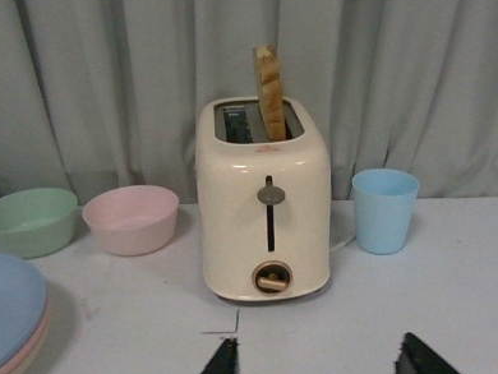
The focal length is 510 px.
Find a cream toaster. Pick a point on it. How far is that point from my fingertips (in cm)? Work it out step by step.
Where the fingertips would meet: at (294, 346), depth ≈ 10.0 cm
Cream toaster: at (263, 190), depth ≈ 44.2 cm
Forward = object depth − fingertip depth = 44.2 − 10.0 = 34.2 cm
Right of the fingertips ≈ 0.0 cm
Down from the fingertips ≈ -5.8 cm
Straight-line distance = √(forward² + right² + down²) = √(34.2² + 0.0² + (-5.8)²) = 34.7 cm
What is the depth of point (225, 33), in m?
0.59
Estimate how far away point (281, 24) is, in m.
0.57
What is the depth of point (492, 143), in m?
0.67
